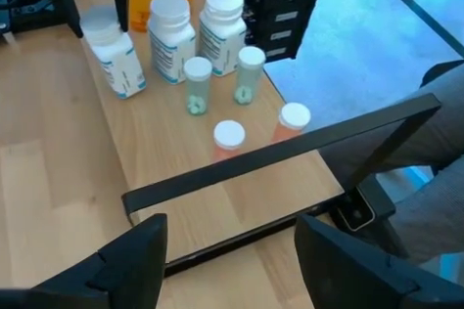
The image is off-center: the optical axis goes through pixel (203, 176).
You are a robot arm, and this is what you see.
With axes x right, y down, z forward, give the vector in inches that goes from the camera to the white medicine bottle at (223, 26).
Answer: (0.8, -6.1, 12.9)
